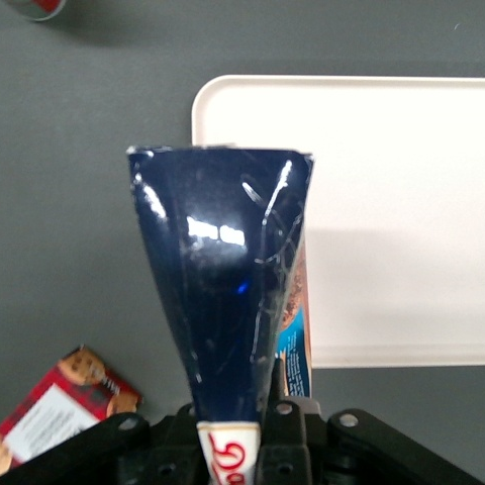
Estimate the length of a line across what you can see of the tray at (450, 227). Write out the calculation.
True size ~ 23.7 cm
Edge pixels: (393, 78), (393, 365)
Apparent size = 365 - 78 = 287 px
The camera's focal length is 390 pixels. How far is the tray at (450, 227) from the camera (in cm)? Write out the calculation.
Distance = focal length * true size / apparent size = 390 * 23.7 / 287 = 32.2 cm
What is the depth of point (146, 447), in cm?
10.5
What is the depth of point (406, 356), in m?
0.34
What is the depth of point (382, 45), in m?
0.30
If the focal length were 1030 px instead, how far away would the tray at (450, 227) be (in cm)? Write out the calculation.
Distance = focal length * true size / apparent size = 1030 * 23.7 / 287 = 85.1 cm
